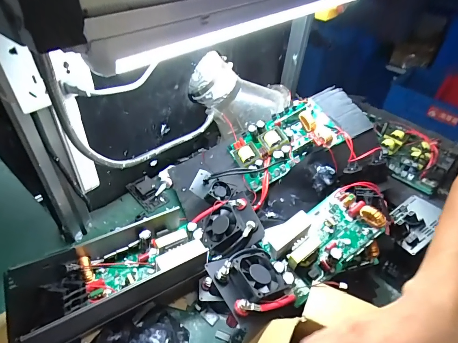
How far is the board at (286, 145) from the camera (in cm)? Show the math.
Opposite edges: (244, 178), (337, 125)
True size: about 21.2 cm
Apparent size = sqrt((337 - 244)^2 + (178 - 125)^2) = 107 px
Focal length: about 300 px
Distance = focal length * true size / apparent size = 300 * 21.2 / 107 = 59.4 cm
